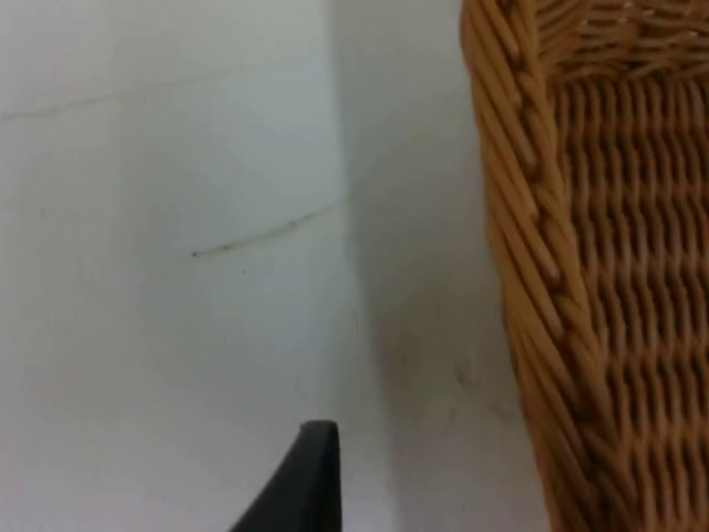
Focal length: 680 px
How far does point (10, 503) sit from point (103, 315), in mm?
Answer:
50 millimeters
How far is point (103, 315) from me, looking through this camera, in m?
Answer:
0.179 meters
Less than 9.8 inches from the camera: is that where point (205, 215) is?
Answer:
Yep
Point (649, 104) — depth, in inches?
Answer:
8.7 inches
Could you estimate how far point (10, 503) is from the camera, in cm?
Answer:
16.5 centimeters
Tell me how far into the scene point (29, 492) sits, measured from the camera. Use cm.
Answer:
16.6 centimeters
